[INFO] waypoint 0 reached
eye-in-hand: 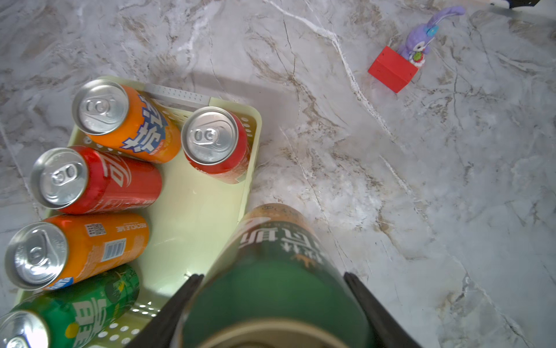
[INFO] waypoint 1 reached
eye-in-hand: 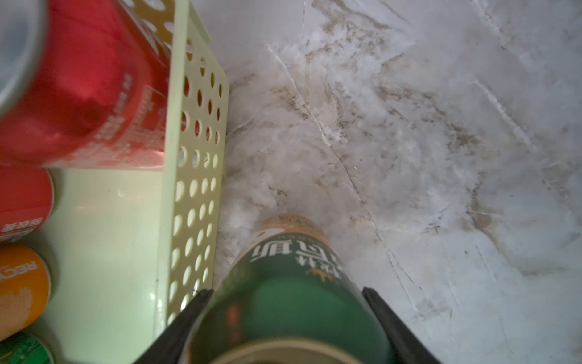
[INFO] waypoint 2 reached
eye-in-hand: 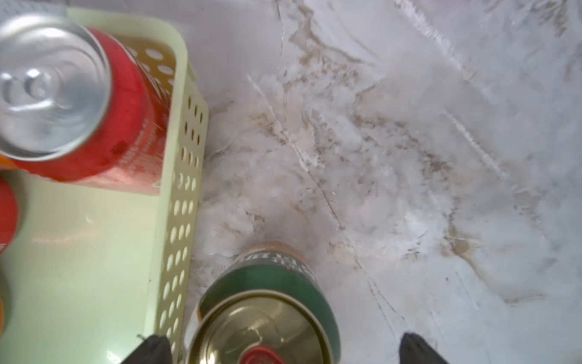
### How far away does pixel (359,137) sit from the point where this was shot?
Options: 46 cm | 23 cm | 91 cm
23 cm

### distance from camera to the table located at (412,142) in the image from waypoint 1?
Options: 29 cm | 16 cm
16 cm

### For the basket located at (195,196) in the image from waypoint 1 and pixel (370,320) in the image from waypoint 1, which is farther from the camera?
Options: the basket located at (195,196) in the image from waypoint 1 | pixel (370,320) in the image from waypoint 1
the basket located at (195,196) in the image from waypoint 1

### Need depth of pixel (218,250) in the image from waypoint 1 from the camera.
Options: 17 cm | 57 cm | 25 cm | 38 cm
17 cm

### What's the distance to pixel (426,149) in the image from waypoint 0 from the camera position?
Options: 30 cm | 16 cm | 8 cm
30 cm

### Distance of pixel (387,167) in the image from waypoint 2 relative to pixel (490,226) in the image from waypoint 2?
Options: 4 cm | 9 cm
9 cm

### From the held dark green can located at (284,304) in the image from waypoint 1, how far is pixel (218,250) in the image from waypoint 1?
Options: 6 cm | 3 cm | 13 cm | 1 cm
13 cm

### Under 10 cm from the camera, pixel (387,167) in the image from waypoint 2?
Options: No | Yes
No

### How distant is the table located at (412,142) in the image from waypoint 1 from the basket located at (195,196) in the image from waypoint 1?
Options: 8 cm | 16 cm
16 cm

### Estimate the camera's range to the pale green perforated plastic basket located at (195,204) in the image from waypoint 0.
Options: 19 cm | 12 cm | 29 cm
29 cm

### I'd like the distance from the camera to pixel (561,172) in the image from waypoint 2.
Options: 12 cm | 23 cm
23 cm

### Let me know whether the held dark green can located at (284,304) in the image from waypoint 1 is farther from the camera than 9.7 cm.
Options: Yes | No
No

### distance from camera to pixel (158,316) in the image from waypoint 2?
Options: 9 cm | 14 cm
14 cm

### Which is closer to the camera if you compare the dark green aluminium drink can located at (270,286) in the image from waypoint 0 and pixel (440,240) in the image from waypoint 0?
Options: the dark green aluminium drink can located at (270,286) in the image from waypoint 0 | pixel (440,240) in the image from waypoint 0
the dark green aluminium drink can located at (270,286) in the image from waypoint 0

